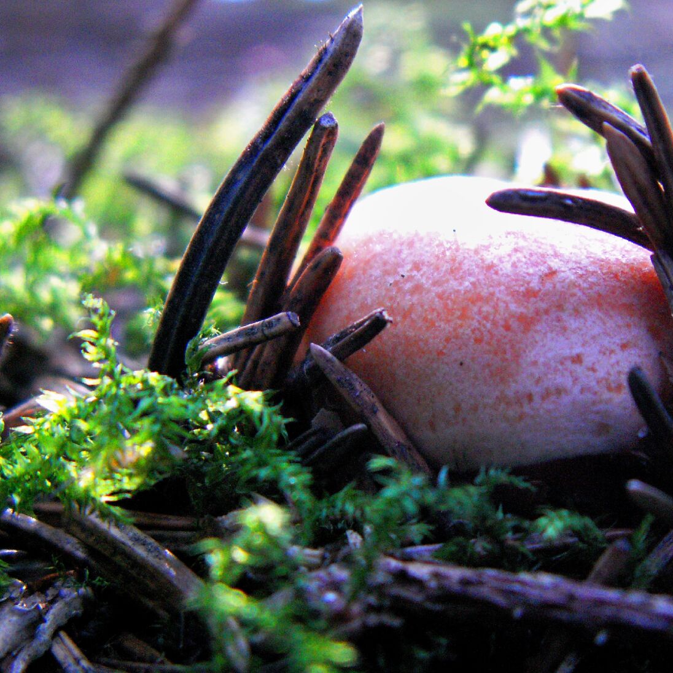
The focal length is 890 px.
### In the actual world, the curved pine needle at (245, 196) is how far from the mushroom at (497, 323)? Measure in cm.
~1.2 cm

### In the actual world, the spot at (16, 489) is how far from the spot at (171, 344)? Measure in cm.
~0.8 cm

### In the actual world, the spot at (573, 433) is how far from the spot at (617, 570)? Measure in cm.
~0.6 cm

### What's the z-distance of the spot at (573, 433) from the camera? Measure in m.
~0.035 m

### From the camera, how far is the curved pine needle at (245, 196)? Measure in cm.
~3.8 cm

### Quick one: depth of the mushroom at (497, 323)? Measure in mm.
~37 mm

